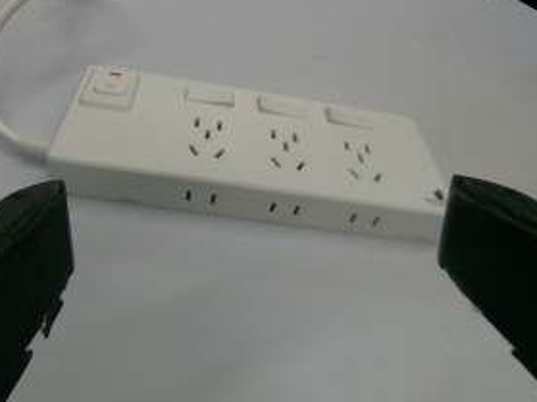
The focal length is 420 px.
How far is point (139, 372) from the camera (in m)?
0.159
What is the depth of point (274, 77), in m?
0.332
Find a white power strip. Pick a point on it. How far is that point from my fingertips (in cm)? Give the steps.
Where the fingertips would meet: at (247, 199), depth ≈ 11.4 cm
White power strip: at (170, 143), depth ≈ 22.0 cm
Forward = object depth − fingertip depth = 22.0 − 11.4 = 10.6 cm
Right of the fingertips ≈ -3.1 cm
Down from the fingertips ≈ -2.2 cm
Distance = √(forward² + right² + down²) = √(10.6² + (-3.1)² + (-2.2)²) = 11.3 cm
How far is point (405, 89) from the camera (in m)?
0.354
